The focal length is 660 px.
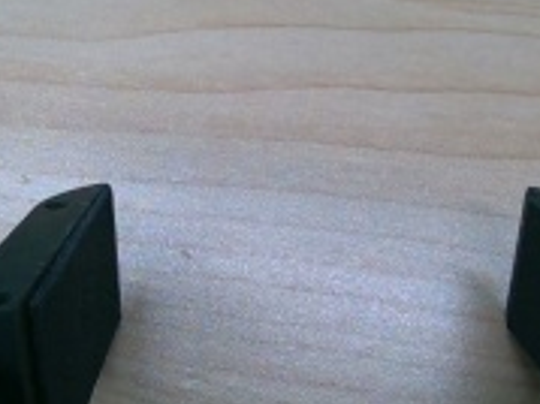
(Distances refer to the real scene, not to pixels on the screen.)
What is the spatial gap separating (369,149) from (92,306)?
2.52 inches

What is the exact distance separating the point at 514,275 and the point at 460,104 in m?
0.045

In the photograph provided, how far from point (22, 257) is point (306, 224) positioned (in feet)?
0.183

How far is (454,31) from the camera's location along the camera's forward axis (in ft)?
0.462

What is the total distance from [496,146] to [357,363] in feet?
0.169

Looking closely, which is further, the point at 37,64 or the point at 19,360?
the point at 37,64

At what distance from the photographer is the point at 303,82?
0.133 meters

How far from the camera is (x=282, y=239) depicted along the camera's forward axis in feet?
0.380

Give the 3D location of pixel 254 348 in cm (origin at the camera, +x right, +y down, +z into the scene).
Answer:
(-0.2, 2.4, 10.6)

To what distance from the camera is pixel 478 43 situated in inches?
5.48

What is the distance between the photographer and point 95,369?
8.3cm

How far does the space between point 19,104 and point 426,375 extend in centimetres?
9.1

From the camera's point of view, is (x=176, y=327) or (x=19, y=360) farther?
(x=176, y=327)

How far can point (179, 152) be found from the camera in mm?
124

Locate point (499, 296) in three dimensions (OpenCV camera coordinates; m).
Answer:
(0.039, 0.016, 0.112)

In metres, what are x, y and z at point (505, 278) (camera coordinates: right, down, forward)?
(0.041, 0.013, 0.113)

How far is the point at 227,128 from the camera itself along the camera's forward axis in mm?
127

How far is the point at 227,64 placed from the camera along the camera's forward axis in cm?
13.5

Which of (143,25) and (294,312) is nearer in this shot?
(294,312)

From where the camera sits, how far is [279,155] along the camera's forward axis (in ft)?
0.407

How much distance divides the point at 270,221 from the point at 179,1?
0.187ft

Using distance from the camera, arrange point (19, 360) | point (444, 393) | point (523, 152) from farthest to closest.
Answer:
point (523, 152) → point (444, 393) → point (19, 360)

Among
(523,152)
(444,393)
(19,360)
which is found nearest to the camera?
(19,360)
